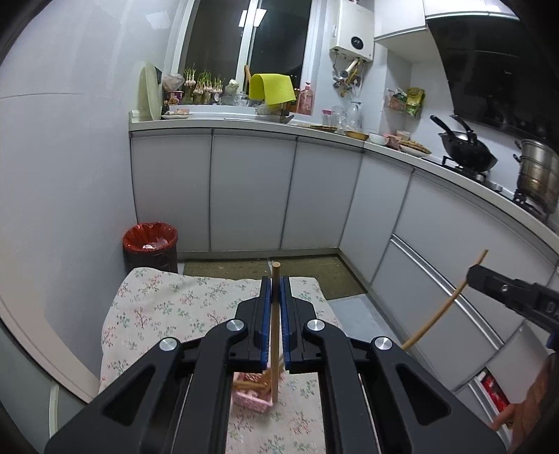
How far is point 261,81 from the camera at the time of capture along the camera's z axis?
3.231 feet

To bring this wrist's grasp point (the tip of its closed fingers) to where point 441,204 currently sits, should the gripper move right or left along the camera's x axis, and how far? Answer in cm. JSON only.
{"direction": "right", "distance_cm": 63.4}

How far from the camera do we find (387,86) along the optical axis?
3.723ft

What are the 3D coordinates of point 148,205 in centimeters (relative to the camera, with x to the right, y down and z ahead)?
(-64.7, -13.2, 94.7)

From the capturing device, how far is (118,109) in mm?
585

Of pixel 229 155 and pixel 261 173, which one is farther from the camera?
pixel 261 173

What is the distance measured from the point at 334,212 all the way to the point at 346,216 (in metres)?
0.094

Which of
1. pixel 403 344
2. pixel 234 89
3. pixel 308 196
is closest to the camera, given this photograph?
pixel 403 344

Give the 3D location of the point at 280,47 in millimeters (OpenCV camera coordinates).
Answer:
(31, -1463, 1250)

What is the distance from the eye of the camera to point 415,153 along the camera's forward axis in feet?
3.320

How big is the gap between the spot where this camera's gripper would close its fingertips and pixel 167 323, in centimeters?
47.9

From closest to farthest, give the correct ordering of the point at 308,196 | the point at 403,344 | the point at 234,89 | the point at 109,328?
1. the point at 109,328
2. the point at 403,344
3. the point at 308,196
4. the point at 234,89

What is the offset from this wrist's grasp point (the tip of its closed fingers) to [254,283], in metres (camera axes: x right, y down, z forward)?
(-0.069, 0.127, 0.523)

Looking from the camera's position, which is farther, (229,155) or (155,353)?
(229,155)

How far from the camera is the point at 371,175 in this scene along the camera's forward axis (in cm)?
104.6

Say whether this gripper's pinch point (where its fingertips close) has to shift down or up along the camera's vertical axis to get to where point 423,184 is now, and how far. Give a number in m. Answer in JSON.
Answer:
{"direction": "up", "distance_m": 0.226}

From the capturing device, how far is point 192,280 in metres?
0.610

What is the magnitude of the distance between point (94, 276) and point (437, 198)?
127.5 cm

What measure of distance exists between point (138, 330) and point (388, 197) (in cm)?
110.8

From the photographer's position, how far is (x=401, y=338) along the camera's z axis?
32.16 inches

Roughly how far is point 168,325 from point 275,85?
4.140 feet

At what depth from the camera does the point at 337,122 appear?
1.295m

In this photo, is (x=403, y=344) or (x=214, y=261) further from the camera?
(x=214, y=261)

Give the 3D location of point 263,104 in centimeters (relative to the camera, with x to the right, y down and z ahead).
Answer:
(-8.4, -84.7, 125.6)

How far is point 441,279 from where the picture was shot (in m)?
0.639

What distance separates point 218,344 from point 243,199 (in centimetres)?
103.1

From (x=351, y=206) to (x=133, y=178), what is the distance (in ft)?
3.997
